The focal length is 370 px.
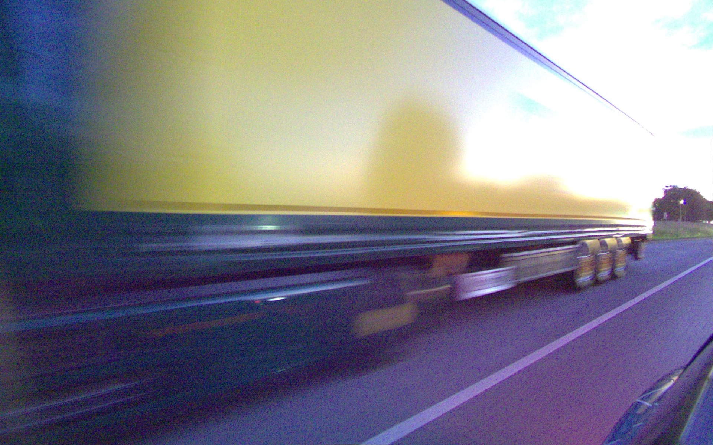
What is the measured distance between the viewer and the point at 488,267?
550 cm

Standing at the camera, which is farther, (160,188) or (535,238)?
(535,238)

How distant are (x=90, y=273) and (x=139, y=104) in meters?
1.18

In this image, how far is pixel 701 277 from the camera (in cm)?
942

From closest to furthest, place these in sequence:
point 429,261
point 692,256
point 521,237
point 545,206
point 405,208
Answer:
point 405,208
point 429,261
point 521,237
point 545,206
point 692,256

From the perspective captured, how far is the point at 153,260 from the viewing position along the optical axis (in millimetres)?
2241

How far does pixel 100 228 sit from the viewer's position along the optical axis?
2.12 metres

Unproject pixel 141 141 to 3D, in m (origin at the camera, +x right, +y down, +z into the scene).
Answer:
(-1.27, -0.45, 2.23)

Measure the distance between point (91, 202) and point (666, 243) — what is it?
28689 mm

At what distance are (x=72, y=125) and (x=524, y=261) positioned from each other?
5701mm

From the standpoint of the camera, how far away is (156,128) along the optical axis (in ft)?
7.39

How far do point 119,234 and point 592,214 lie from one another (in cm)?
812

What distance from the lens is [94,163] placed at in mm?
2065

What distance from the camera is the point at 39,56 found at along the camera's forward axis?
1933mm

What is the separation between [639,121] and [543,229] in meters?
5.98

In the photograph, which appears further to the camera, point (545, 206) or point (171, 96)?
point (545, 206)

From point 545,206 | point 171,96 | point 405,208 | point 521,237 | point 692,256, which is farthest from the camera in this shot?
point 692,256

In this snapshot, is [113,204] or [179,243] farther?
[179,243]

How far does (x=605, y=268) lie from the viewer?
8497 mm

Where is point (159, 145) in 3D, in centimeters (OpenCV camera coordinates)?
(-118, -43, 226)

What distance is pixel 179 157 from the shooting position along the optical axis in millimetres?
2355

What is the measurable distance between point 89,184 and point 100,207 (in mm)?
140

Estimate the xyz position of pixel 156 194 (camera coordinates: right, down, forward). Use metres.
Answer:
(-1.19, -0.14, 2.25)
